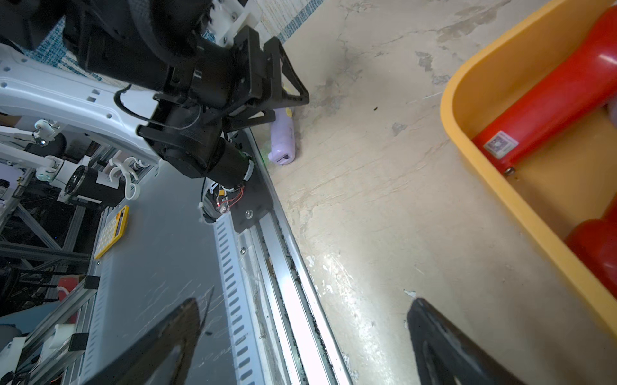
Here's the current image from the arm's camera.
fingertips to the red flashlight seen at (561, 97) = 21.3cm
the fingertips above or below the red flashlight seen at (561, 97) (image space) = below
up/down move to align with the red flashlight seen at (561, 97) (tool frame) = 7.5cm up
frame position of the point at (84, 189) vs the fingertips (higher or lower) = higher
